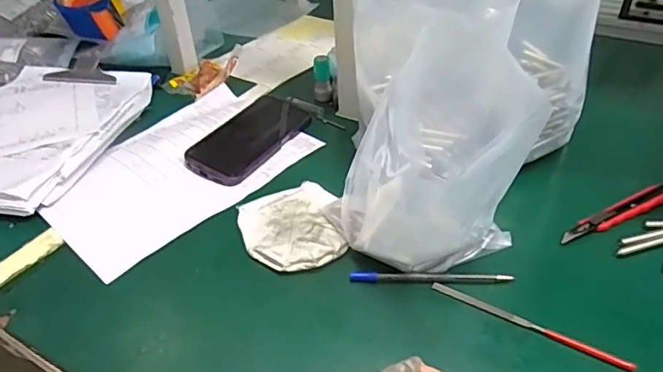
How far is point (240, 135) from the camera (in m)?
0.639
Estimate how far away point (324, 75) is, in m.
0.705
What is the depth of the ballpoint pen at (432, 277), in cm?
46.5
